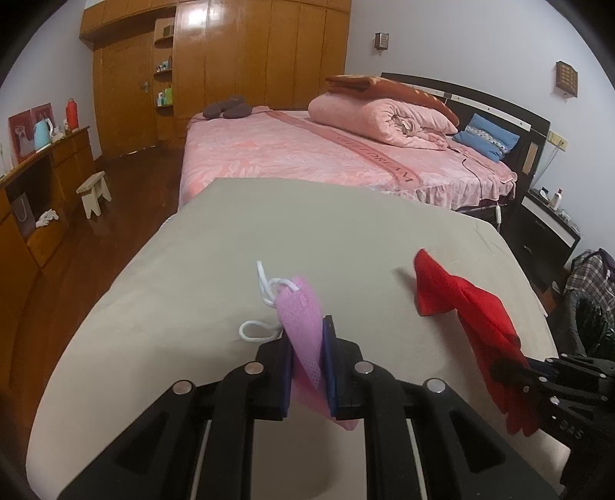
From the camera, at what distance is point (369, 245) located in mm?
274

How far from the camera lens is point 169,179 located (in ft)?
5.54

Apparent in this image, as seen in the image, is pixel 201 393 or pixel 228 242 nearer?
pixel 201 393

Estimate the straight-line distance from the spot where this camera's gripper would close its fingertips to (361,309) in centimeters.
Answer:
8.8

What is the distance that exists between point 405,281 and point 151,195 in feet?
6.10

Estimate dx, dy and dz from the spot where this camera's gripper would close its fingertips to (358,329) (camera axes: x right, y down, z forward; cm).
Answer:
(4.3, 2.1, 5.8)

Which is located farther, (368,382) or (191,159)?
(191,159)

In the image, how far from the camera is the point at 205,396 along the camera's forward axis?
6.8cm

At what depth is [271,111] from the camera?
1.60 metres

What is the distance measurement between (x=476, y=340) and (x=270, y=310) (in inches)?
7.12

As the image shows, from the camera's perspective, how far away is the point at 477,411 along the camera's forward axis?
126mm

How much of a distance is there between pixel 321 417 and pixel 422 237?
26.1 cm

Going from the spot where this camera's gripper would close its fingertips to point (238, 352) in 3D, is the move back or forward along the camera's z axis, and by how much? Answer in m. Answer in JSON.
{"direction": "forward", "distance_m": 0.034}

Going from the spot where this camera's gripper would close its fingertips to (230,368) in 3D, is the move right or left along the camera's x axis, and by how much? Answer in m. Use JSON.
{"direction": "left", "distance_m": 0.056}

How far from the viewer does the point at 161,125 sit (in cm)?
220.9

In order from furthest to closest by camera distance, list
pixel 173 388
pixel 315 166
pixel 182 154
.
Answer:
pixel 182 154 > pixel 315 166 > pixel 173 388

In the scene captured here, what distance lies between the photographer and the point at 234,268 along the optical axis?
231mm

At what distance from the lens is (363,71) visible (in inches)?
87.62

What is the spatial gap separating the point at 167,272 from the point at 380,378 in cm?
22.9

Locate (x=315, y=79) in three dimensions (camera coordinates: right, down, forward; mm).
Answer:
(103, -2464, 2482)

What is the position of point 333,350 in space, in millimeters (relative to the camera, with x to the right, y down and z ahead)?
(10, 35, 89)

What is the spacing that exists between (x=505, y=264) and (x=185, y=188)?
2.332 ft

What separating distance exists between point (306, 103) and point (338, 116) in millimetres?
2199

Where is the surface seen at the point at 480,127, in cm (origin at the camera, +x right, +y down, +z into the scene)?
(128.3, -100.0, 118.2)

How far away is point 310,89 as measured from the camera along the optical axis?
256.3 cm

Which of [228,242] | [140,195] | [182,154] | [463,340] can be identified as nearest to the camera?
[463,340]
